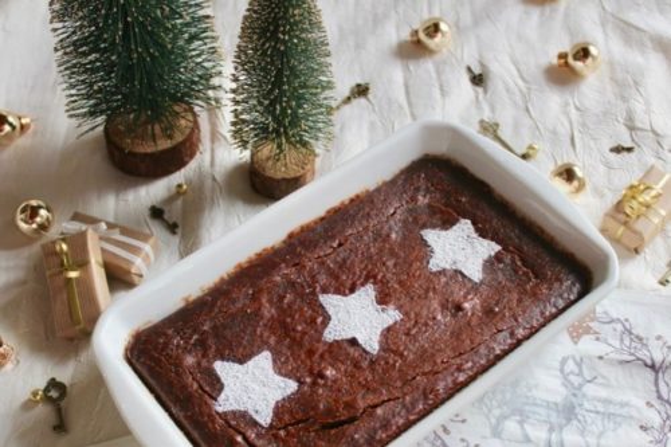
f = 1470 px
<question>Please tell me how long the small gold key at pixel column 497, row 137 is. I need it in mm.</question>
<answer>43</answer>
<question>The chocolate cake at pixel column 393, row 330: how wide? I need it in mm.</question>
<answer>132</answer>
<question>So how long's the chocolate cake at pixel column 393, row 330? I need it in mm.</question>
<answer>246</answer>
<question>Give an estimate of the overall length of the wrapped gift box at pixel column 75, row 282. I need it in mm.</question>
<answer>61</answer>
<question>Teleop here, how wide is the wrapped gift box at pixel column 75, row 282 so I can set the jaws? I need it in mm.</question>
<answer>35</answer>
